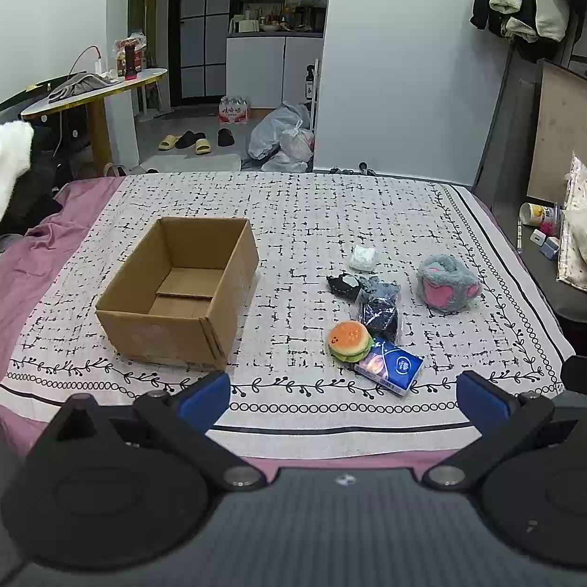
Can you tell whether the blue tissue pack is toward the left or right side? right
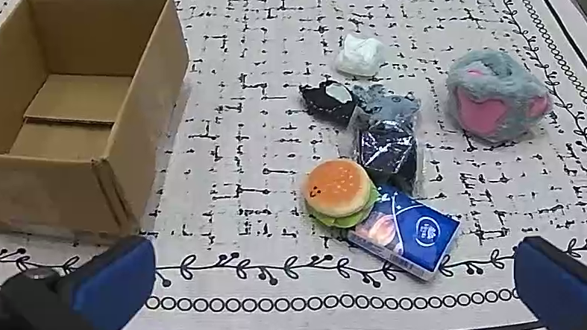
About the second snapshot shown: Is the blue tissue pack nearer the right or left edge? right
